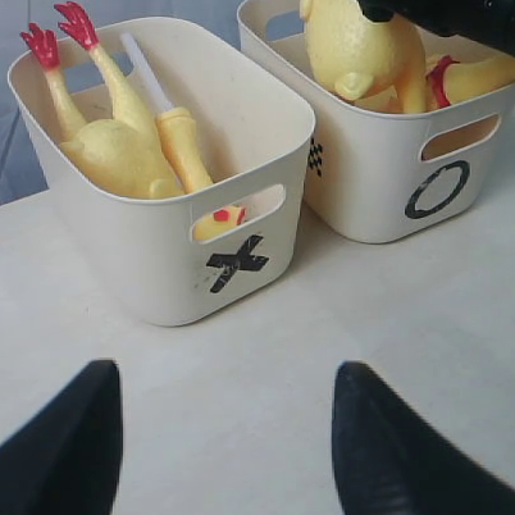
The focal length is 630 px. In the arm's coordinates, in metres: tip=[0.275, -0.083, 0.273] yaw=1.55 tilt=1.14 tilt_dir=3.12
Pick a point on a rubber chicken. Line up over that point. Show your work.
Rubber chicken: pixel (361, 57)
Going straight down, the gripper lands: below the picture
Offset right in the picture ≈ 0.099 m
Offset up in the picture ≈ 0.358 m
Picture right, in the arm's axes = (cos(yaw), sin(yaw)) = (cos(1.55), sin(1.55)) = (0.021, 1.000)
Picture up, in the arm's axes = (-sin(yaw), cos(yaw)) = (-1.000, 0.021)
Move = offset right × picture right + offset up × picture up = 0.099 × (0.021, 1.000) + 0.358 × (-1.000, 0.021) = (-0.356, 0.107) m
Target = tip + move = (0.275, -0.083) + (-0.356, 0.107) = (-0.081, 0.024) m
Distance to move = √((-0.356)² + 0.107²) = 0.372 m
Lined up already (within 0.02 m)? 0.372 ≥ 0.02, so no
